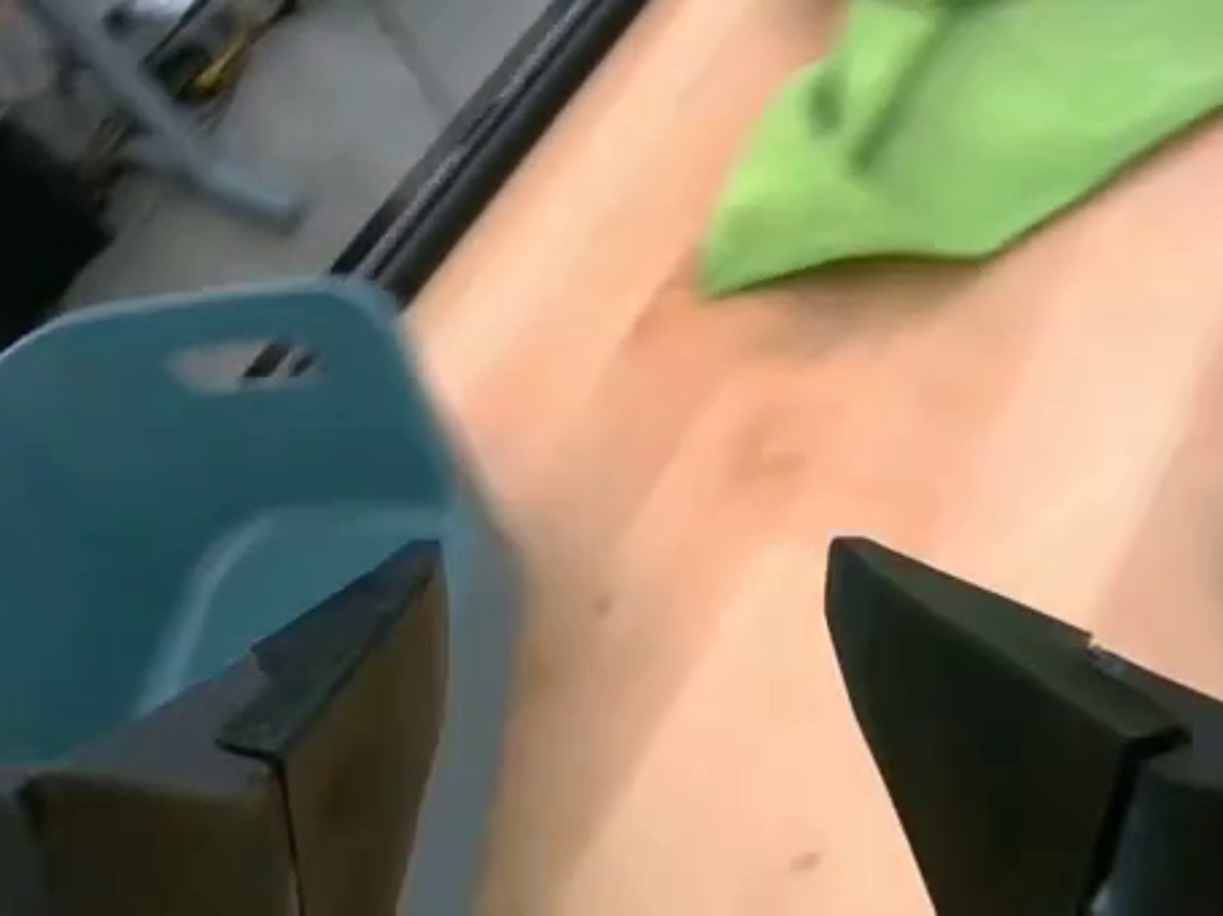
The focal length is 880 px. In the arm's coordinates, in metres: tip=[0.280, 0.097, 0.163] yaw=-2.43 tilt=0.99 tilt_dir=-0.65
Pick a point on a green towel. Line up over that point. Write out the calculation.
Green towel: pixel (1027, 57)
Where the gripper would land: (783, 847)
Gap right in the picture ≈ 0.147 m
Gap up in the picture ≈ 0.288 m
Picture right, in the arm's axes = (cos(yaw), sin(yaw)) = (cos(-2.43), sin(-2.43)) = (-0.757, -0.653)
Picture up, in the arm's axes = (-sin(yaw), cos(yaw)) = (0.653, -0.757)
Move = gap right · picture right + gap up · picture up = 0.147 · (-0.757, -0.653) + 0.288 · (0.653, -0.757) = (0.077, -0.314) m
Target = tip + move = (0.280, 0.097) + (0.077, -0.314) = (0.357, -0.217) m
Distance to move = √(0.077² + (-0.314)²) = 0.323 m
Lined up before moving (within 0.02 m)? 0.323 ≥ 0.02, so no
